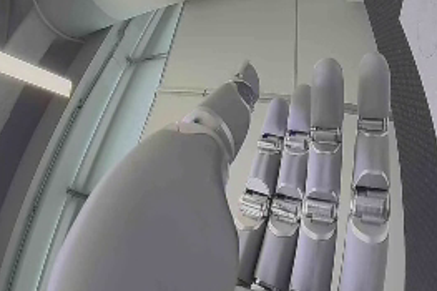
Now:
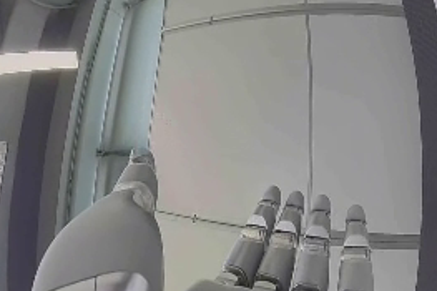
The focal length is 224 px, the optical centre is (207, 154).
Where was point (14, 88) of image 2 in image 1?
[3, 92]
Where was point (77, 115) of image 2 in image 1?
[57, 145]
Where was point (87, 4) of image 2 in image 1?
[92, 44]
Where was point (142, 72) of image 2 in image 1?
[129, 127]
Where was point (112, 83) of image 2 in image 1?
[98, 129]
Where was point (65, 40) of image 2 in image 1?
[64, 69]
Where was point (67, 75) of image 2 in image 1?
[58, 101]
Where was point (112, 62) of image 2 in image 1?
[103, 108]
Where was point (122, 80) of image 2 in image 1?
[108, 129]
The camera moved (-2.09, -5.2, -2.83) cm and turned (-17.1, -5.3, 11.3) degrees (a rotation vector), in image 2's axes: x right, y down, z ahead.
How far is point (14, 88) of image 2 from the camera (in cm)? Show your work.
In image 1: (3, 92)
Lens distortion: too large to triangulate
Estimated depth ≈ 119.7 cm
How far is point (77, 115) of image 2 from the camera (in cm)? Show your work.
In image 1: (57, 145)
Lens distortion: too large to triangulate
Estimated depth ≈ 152.6 cm
